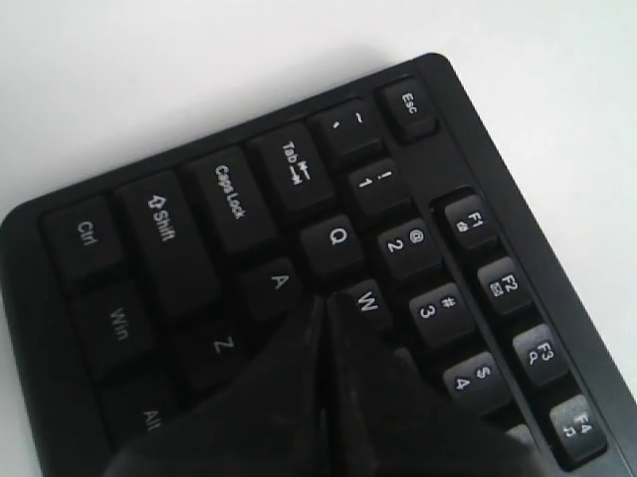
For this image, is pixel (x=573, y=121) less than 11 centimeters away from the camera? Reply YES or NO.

NO

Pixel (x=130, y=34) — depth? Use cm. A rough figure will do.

16 centimeters

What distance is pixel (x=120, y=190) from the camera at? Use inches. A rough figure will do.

5 inches

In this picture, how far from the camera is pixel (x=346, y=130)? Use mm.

138 millimeters

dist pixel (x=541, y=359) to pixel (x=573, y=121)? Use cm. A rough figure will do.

9 centimeters

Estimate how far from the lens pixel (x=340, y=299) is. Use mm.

111 millimeters

